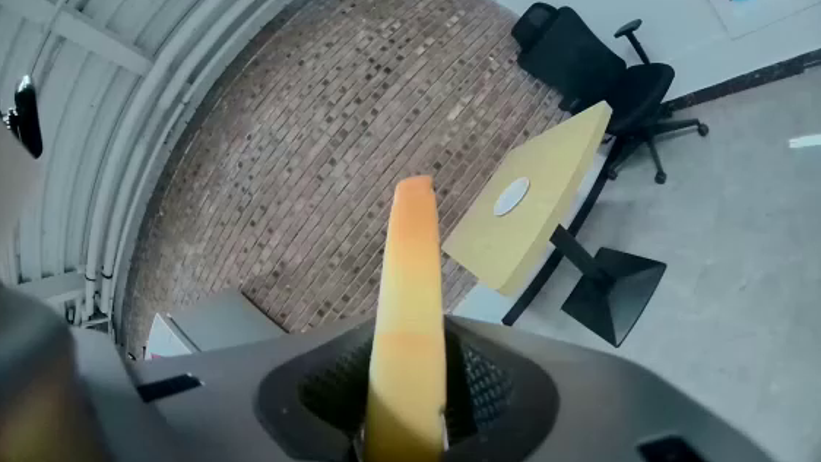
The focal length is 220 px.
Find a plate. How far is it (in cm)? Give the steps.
Position in the image: (514, 193)
Edges: (494, 213), (528, 179)
Size in pixels = sqrt((528 - 494)**2 + (213 - 179)**2) = 48 px
Physical size ~ 16.3 cm
Distance from the camera = focal length * physical size / size in pixels = 220 * 16.3 / 48 = 74.7 cm
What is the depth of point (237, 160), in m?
1.226
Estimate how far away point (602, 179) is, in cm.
132.6
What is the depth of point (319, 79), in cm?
123.2
